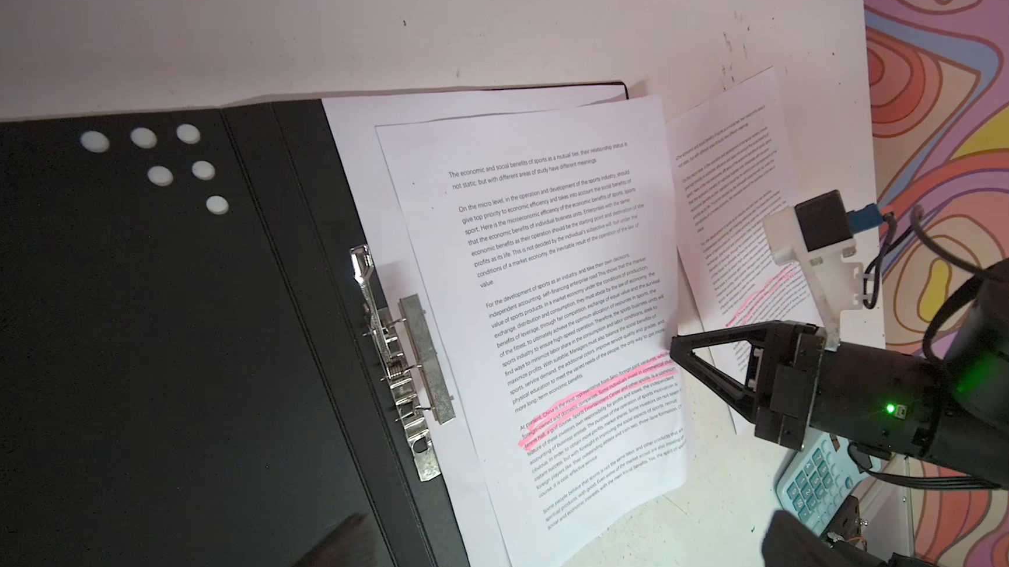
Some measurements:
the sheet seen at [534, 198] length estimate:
30 cm.
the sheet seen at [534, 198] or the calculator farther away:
The calculator.
